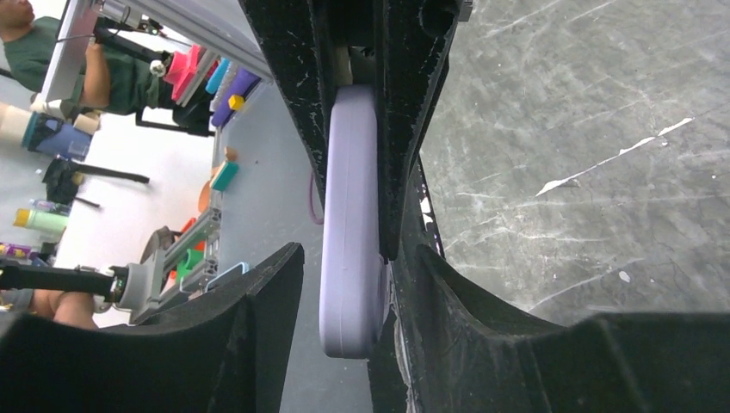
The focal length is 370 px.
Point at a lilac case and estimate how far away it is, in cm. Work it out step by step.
Pixel: (353, 297)
Edges: (351, 357), (360, 86)
Apparent span = √((360 − 351)² + (357 − 86)²) = 271 px
True span ≈ 6.8 cm
Distance = focal length × true span ÷ apparent span = 370 × 6.8 ÷ 271 = 9.3 cm
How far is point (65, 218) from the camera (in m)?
2.105
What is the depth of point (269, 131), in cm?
74.4
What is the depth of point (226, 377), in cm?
7.2
